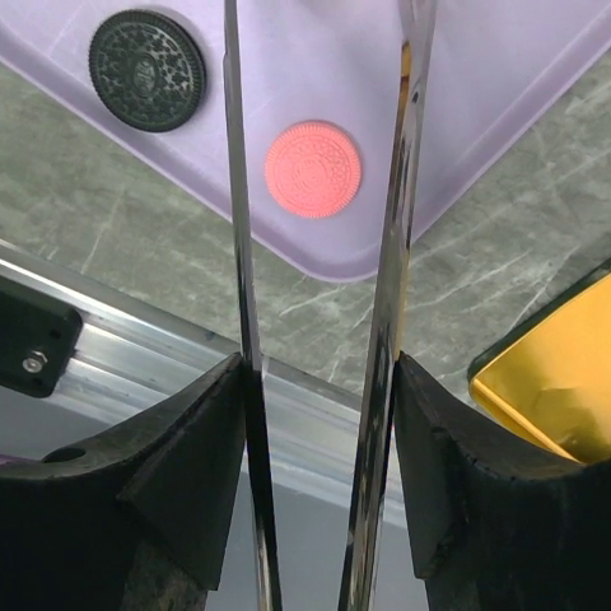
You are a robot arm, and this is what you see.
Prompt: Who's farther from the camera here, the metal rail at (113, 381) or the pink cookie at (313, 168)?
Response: the metal rail

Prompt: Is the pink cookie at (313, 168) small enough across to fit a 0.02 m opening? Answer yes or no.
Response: no

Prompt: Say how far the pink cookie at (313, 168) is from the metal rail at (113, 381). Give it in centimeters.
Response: about 18.5 cm

